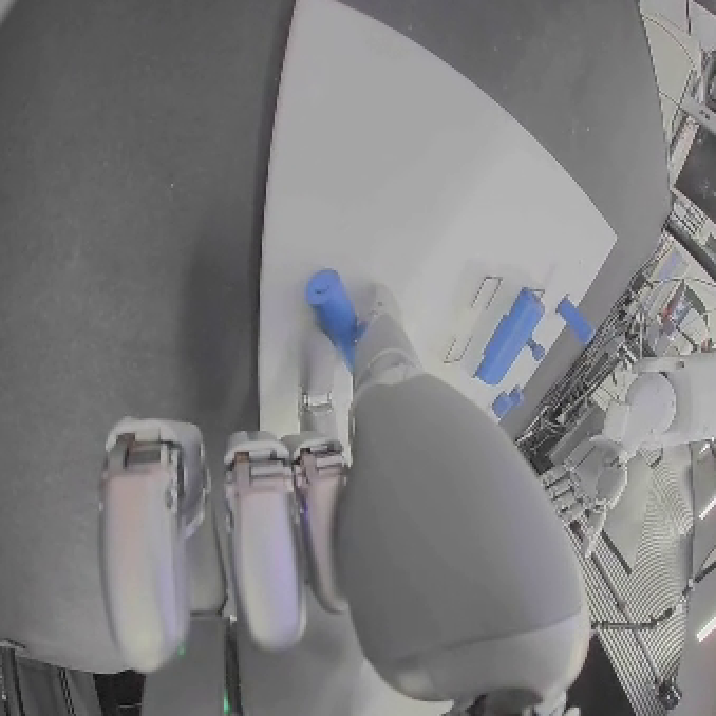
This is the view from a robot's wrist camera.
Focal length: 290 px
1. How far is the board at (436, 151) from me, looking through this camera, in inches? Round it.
about 4 in
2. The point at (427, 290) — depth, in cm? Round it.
about 15 cm
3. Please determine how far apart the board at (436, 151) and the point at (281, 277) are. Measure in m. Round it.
about 0.07 m
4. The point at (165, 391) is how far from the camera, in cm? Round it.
about 11 cm
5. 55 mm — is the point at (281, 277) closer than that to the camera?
nope
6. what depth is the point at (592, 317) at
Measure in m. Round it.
about 0.41 m
